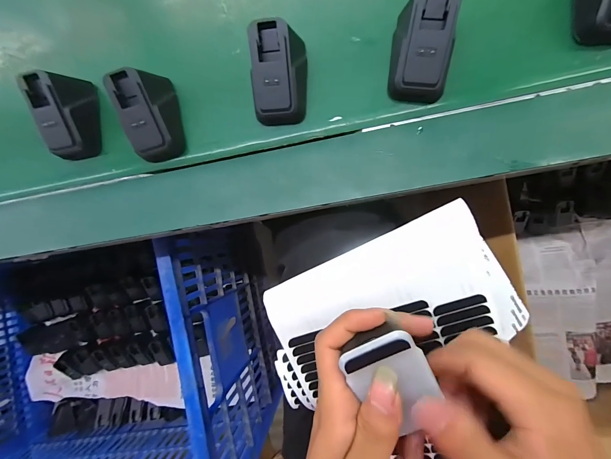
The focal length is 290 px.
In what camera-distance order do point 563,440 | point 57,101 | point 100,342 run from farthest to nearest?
point 100,342, point 57,101, point 563,440

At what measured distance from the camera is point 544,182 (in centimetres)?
59.8

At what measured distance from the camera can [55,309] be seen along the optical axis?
65.4 cm

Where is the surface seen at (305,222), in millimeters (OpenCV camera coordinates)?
(0, -7, 268)

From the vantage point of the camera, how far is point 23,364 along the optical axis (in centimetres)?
73.4

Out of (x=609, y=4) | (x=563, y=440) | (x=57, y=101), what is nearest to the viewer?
(x=563, y=440)

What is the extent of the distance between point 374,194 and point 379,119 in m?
0.062

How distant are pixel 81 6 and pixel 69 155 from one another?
893mm

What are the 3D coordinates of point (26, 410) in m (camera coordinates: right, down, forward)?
(-0.705, 0.457, 0.722)

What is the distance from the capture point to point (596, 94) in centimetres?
20.8

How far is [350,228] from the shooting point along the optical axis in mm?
252

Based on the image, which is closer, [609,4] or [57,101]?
[609,4]

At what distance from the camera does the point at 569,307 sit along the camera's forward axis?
57.7cm

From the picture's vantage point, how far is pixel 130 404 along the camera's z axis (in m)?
0.675

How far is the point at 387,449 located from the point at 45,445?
0.932 metres

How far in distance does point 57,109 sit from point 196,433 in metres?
0.364

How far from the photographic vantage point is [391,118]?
0.231 metres

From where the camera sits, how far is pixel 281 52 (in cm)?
20.7

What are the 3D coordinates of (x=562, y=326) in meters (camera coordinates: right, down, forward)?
(0.527, 0.199, 0.586)

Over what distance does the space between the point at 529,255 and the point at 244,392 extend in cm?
63.3

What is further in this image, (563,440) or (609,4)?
(609,4)

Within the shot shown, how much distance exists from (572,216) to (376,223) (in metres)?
0.606

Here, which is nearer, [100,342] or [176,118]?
[176,118]
